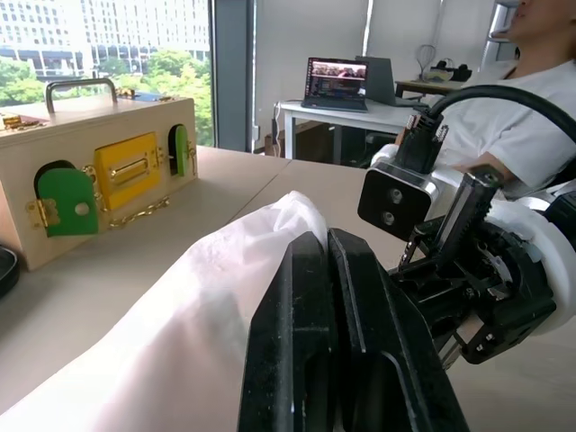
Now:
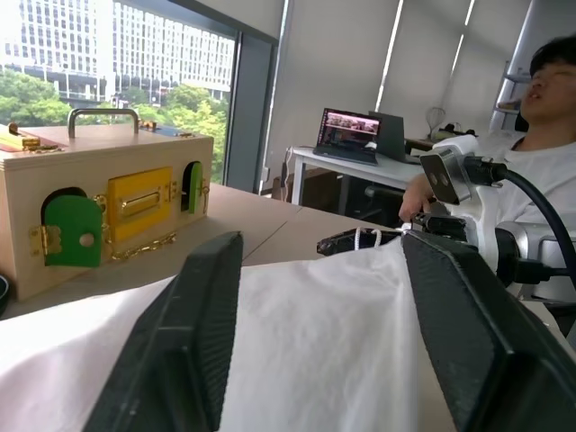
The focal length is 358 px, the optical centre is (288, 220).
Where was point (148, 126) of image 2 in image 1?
[127, 94]
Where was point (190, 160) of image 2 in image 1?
[172, 124]
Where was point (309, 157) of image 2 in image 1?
[297, 111]
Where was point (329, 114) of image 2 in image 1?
[314, 63]
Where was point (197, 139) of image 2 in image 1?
[177, 102]
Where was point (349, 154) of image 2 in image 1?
[338, 103]
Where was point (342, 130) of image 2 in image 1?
[329, 78]
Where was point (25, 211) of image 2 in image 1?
[19, 188]
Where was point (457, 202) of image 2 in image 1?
moved
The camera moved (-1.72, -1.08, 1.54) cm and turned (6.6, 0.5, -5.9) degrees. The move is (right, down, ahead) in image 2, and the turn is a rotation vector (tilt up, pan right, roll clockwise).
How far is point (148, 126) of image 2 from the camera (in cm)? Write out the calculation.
Same point in image 1: (127, 94)
Lens distortion: small
With the camera's turn undone = (127, 94) rotated by (-6.6, -0.5, 5.9) degrees = (140, 123)
Shift in x = 140 − 148 = -8 px, too small to triangulate
Estimated depth ≈ 49.7 cm
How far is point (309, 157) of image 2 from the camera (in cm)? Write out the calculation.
Same point in image 1: (297, 111)
Lens distortion: small
With the camera's turn undone = (297, 111) rotated by (-6.6, -0.5, 5.9) degrees = (302, 156)
Shift in x = 302 − 309 = -7 px, too small to triangulate
Estimated depth ≈ 112.4 cm
